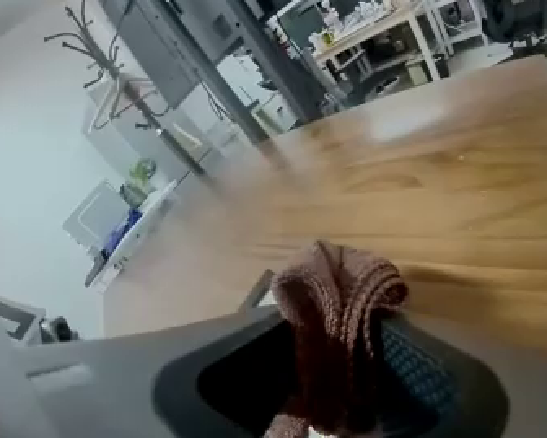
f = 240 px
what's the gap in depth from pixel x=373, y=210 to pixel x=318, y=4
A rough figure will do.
Measured from the camera, pixel x=318, y=4 sits behind pixel x=373, y=210 by 192 centimetres.
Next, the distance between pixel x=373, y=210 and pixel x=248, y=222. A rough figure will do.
The actual distance between pixel x=373, y=210 and pixel x=248, y=222 is close to 20 centimetres.
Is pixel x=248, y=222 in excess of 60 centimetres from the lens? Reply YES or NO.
NO.
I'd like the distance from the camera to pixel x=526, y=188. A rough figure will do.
Relative to the camera, pixel x=526, y=188 sits at a depth of 11 centimetres.
